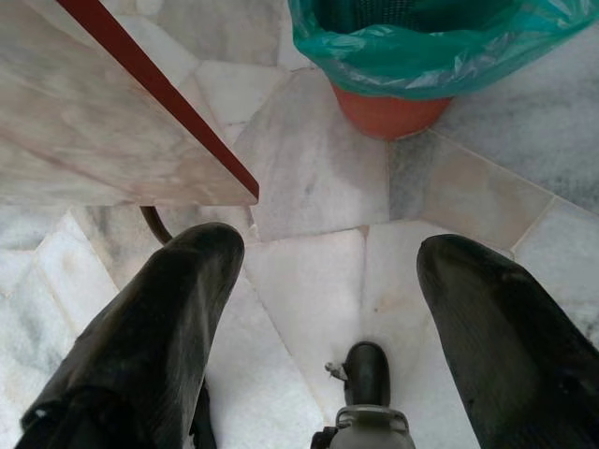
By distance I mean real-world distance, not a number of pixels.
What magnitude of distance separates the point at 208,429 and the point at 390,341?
0.348m

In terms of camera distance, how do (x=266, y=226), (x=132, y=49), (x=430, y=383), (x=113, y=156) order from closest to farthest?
(x=132, y=49) < (x=113, y=156) < (x=430, y=383) < (x=266, y=226)

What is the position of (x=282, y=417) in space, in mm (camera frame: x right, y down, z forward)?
(-34, 335, 626)

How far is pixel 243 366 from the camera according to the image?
650 mm

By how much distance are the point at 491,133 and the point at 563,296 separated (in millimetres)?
292

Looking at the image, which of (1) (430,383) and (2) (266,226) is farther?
(2) (266,226)

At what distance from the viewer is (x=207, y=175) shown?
32.5cm

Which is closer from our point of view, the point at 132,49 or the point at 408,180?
the point at 132,49

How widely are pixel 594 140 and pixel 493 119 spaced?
0.163m

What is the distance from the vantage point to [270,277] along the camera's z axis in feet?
2.195

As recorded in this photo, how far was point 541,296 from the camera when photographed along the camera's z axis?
0.236 feet

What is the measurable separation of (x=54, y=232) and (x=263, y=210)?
44.2cm

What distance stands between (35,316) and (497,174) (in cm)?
91.3

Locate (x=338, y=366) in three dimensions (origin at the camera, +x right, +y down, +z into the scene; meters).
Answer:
(0.061, 0.246, 0.624)

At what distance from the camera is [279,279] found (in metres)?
0.666

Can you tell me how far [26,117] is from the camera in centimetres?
21.2

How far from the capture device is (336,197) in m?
0.673

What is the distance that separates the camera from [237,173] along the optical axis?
1.106 ft

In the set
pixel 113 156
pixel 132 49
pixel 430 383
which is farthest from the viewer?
pixel 430 383

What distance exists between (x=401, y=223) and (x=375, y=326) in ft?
0.599

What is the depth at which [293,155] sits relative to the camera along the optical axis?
698 millimetres

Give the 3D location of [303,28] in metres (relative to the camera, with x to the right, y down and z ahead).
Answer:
(0.002, -0.213, 0.414)

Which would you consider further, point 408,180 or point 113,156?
point 408,180
